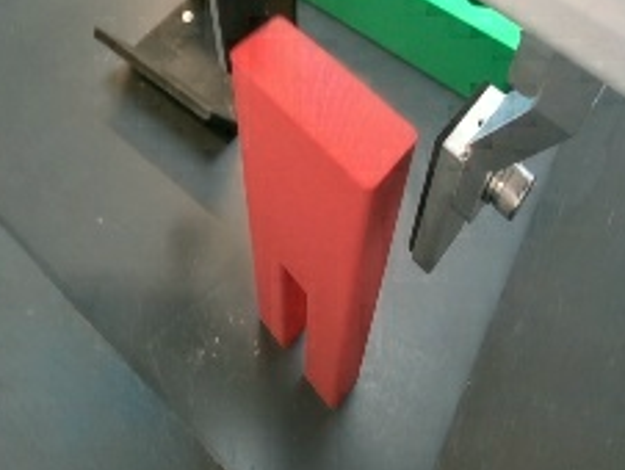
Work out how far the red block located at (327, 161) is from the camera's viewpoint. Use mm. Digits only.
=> 129
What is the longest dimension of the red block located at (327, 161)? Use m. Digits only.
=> 0.141
